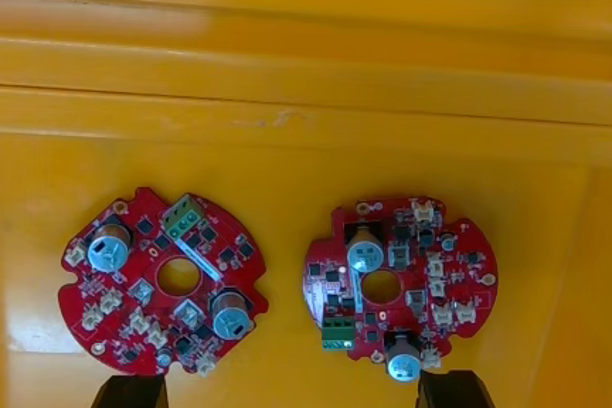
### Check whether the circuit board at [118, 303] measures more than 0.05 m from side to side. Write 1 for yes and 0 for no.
1

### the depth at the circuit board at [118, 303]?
Maybe 0.250 m.

